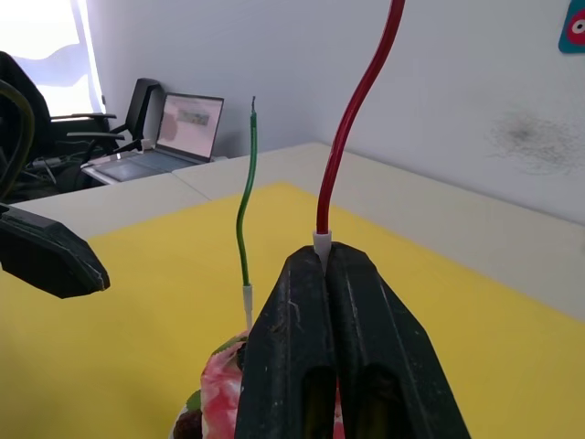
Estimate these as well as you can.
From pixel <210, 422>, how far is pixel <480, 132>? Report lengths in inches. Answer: about 24.2 in
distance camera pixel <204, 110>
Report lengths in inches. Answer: about 45.1 in
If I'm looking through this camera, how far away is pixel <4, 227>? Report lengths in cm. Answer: about 13.6 cm
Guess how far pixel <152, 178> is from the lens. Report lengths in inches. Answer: about 25.7 in
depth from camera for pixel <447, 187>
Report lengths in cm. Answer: about 63.4 cm
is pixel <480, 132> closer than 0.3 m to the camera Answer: nope
